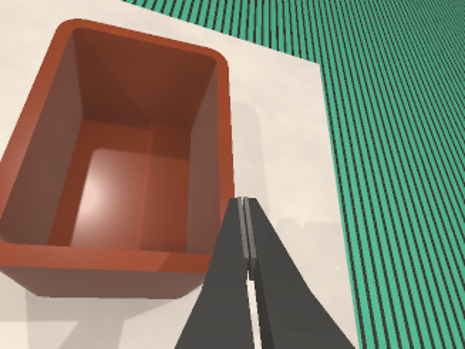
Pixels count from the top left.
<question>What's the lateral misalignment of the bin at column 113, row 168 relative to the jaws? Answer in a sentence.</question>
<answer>That's 8.4 cm left.</answer>
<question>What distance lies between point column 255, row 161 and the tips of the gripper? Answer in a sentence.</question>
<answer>I estimate 15.0 cm.</answer>
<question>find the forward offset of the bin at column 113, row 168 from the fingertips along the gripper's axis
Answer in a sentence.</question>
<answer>I'd say 9.6 cm.</answer>
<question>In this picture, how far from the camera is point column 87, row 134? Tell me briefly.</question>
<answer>22.7 cm, roughly.</answer>
